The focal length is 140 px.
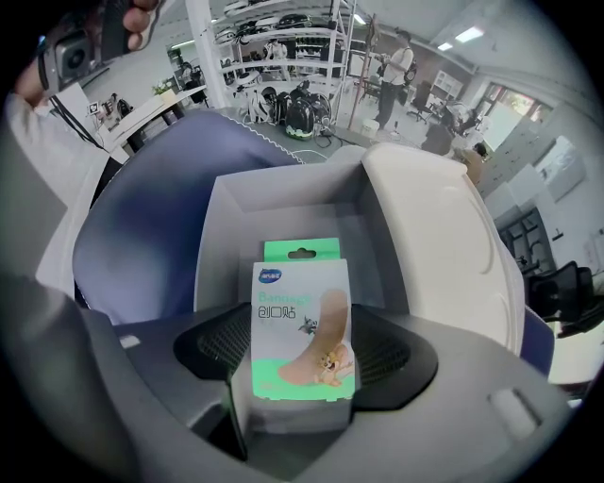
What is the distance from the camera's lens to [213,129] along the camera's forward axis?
135 mm

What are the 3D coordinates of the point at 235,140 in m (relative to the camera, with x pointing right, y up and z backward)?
(-0.091, 0.127, -0.158)

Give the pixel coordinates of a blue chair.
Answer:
(142, 236)

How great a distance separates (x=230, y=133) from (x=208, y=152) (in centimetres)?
3.9

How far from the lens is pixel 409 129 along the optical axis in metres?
2.318

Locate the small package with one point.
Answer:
(302, 325)

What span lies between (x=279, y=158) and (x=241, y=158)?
0.064 m

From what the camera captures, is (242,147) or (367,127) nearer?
(242,147)

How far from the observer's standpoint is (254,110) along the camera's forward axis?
4.589ft

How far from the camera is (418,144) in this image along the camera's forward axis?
205.3cm

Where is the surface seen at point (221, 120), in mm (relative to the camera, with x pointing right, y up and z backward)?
(-104, 146, -136)

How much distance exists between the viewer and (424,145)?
67.48 inches

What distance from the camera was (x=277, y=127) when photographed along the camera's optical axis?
4.874 ft

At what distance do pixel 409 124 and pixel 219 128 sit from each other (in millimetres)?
4425

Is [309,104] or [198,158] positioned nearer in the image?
[198,158]

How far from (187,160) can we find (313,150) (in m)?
1.430

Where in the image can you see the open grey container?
(282, 202)

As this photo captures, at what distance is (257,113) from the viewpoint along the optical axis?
4.724 ft

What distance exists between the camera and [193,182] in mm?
143

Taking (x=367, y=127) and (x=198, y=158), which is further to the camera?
(x=367, y=127)
